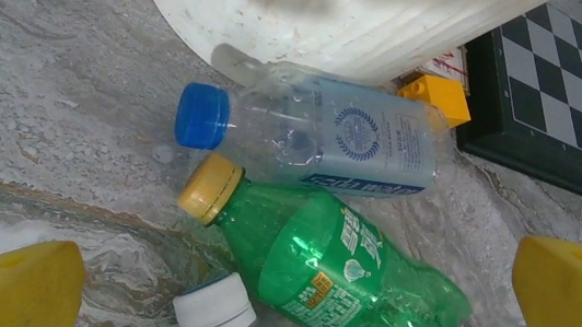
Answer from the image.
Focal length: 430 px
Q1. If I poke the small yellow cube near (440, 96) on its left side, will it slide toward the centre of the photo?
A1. no

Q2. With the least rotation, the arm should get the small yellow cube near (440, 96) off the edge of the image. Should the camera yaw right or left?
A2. left

